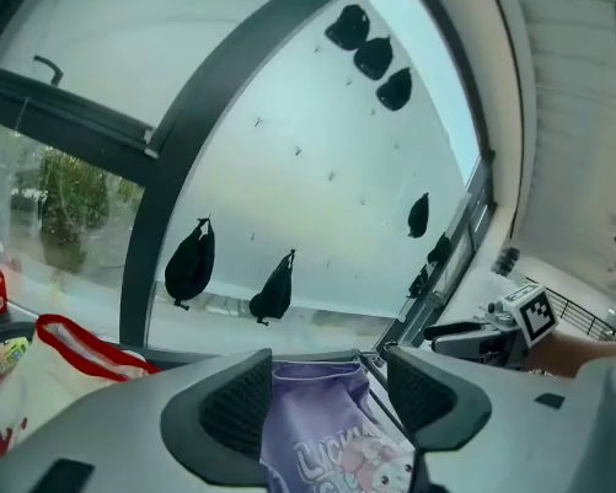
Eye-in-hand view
Report the point-to-point distance between the spot at pixel (358,303) and the spot at pixel (301,212). (Unit: inches)
26.0
Which of the spot at pixel (177,298) or the spot at pixel (277,290) is the shorter distance from the camera?
spot at pixel (177,298)
Give me the range from the camera to the spot at pixel (358,303). (Unit: inches)
40.1
